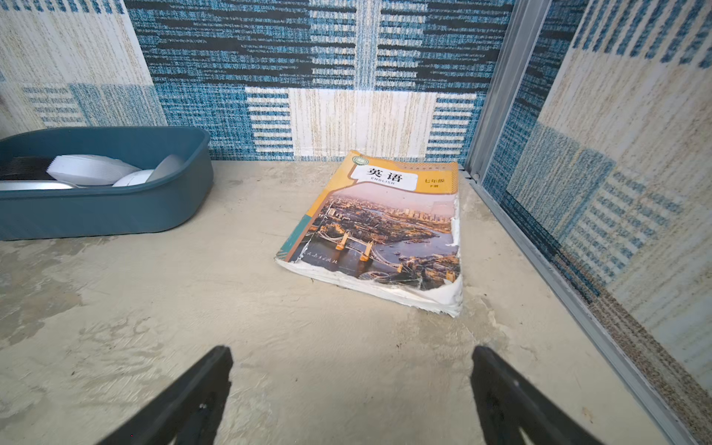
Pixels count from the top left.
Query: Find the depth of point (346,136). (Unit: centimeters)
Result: 46.5 centimeters
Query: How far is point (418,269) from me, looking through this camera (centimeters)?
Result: 25.0 centimeters
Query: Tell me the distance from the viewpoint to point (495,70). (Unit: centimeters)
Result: 41.2 centimeters
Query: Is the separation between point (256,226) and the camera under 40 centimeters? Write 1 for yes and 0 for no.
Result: 1
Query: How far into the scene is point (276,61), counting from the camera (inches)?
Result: 15.6 inches
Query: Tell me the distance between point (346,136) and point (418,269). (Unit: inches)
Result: 11.7 inches
